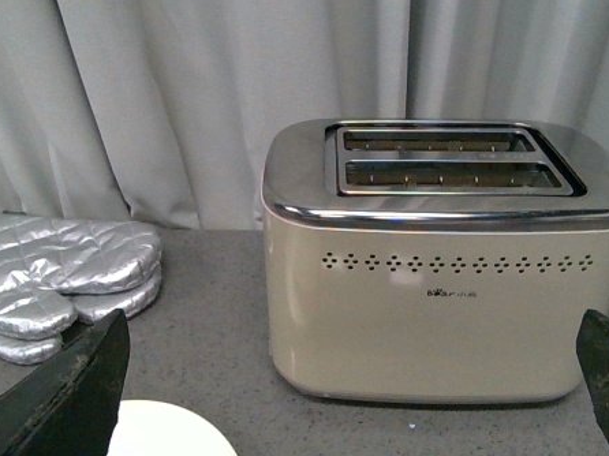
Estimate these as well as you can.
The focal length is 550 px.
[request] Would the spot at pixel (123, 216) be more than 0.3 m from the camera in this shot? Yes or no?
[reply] yes
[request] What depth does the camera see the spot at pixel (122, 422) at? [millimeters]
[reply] approx. 404 mm
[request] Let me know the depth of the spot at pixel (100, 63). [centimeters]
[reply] approx. 50.6 cm
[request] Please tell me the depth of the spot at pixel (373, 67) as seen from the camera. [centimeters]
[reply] approx. 53.9 cm
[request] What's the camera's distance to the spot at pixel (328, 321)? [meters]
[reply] approx. 0.375 m
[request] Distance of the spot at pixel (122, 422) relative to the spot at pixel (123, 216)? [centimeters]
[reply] approx. 27.8 cm
